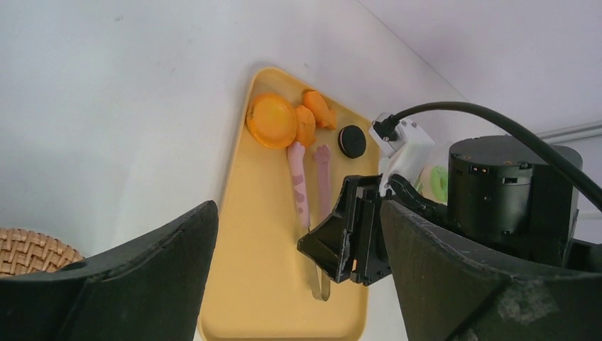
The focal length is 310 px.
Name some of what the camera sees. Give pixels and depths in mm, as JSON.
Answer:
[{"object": "black round", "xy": [351, 141], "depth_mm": 427}]

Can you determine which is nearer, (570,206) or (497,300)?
(497,300)

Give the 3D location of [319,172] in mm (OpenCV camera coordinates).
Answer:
(21, 1, 393)

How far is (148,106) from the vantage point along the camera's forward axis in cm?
28.6

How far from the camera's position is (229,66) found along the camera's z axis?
13.56 inches

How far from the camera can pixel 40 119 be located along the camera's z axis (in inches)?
9.33

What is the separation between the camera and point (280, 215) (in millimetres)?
353

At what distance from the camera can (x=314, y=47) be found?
16.89 inches

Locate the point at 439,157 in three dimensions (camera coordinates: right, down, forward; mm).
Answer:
(256, -26, 567)

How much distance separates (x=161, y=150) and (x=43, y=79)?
0.334 feet

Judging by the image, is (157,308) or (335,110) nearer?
(157,308)

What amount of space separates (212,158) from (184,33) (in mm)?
136

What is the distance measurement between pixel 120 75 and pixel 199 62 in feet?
0.258

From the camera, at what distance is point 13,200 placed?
22.0 cm

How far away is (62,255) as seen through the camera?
159 mm

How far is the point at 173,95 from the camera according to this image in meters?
0.302

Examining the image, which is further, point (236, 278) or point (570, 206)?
point (236, 278)

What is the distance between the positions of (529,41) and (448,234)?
1.938ft
